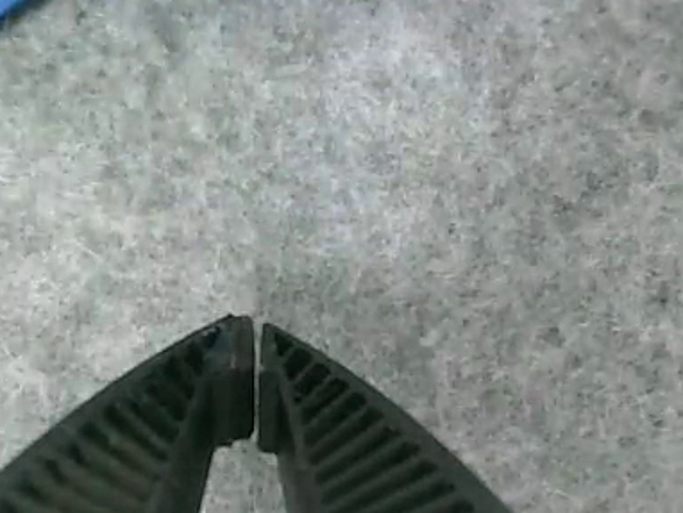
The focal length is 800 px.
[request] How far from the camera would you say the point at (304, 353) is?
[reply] 119mm
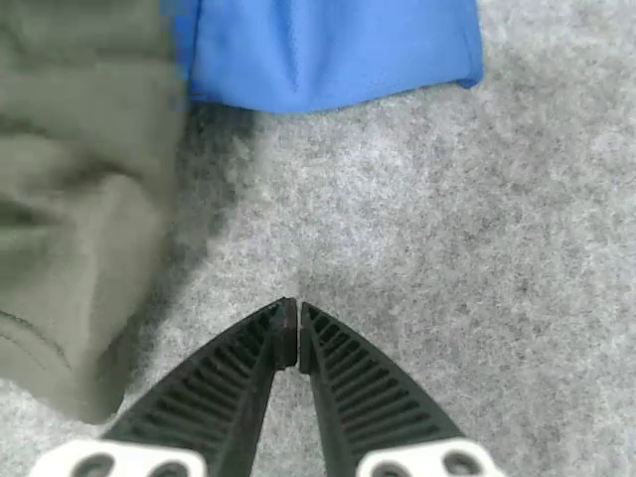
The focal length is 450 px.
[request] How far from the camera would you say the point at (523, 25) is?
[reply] 147mm
